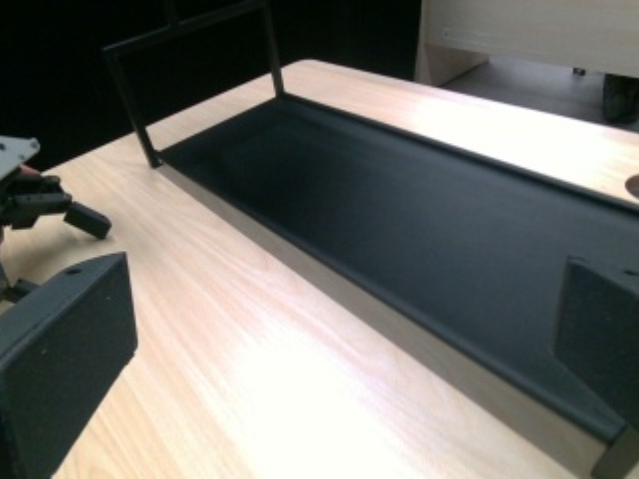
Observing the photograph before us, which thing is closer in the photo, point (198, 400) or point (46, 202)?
point (198, 400)

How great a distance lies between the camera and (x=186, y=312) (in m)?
0.317

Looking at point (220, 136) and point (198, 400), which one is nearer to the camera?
point (198, 400)

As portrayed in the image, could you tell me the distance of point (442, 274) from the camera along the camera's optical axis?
30.1 cm

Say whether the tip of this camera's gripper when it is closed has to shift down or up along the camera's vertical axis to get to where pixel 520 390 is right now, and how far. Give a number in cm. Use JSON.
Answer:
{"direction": "down", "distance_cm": 7.1}

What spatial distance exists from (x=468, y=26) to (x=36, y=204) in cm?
184.4

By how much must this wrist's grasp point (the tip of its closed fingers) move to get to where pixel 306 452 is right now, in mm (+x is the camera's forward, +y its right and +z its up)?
(114, -11, -105)

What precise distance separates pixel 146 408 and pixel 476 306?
0.213 metres

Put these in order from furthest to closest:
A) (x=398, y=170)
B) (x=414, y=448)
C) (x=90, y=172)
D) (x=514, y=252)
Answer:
(x=90, y=172) → (x=398, y=170) → (x=514, y=252) → (x=414, y=448)

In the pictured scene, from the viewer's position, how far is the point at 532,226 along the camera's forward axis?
336 millimetres

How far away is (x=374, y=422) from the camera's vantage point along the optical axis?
23.6 centimetres

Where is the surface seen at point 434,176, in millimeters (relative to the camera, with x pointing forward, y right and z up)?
(403, 105, 58)

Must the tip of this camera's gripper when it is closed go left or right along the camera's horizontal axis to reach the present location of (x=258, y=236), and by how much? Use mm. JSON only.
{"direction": "left", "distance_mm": 57}

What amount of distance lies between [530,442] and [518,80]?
2172 mm

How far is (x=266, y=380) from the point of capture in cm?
26.5

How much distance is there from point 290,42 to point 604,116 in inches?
54.82

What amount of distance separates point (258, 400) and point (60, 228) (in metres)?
0.299

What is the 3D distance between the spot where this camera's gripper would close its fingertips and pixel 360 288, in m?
0.183

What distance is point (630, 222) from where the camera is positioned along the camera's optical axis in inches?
12.94

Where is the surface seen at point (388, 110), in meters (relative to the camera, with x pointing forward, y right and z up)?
(0.552, 0.086, 0.163)

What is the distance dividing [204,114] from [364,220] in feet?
1.164

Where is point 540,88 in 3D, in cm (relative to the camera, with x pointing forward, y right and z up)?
(196.0, 98.0, 67.2)

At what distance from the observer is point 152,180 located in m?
0.482

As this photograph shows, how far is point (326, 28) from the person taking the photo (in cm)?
102.0

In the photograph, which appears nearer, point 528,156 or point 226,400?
point 226,400

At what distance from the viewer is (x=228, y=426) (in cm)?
24.4

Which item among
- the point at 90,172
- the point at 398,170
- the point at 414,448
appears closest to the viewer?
the point at 414,448
